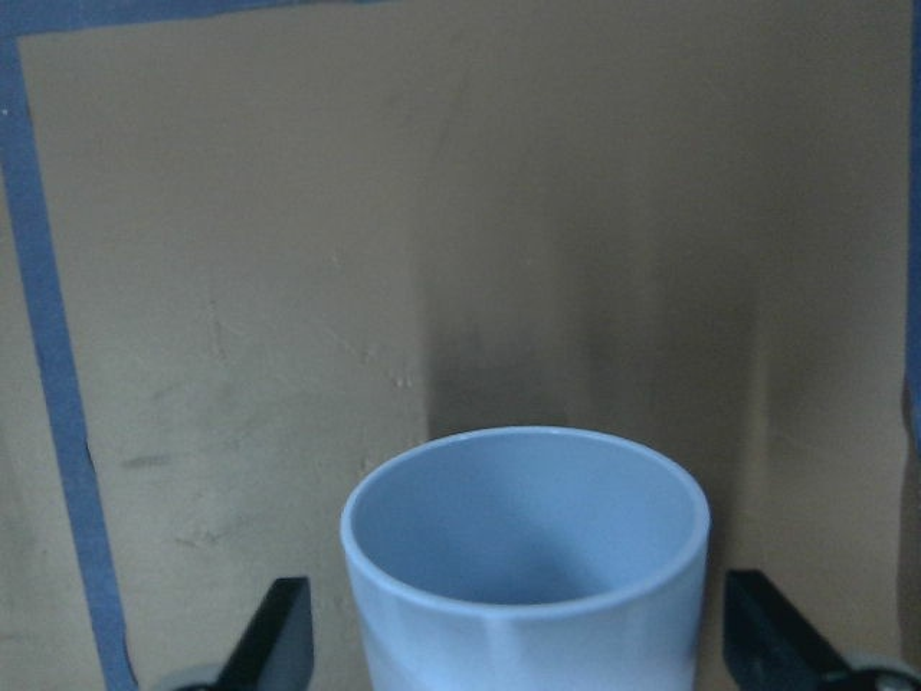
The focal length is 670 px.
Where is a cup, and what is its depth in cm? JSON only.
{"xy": [523, 557], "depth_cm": 18.5}
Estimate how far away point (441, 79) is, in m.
0.172
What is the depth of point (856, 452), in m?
0.191
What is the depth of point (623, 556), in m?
0.174
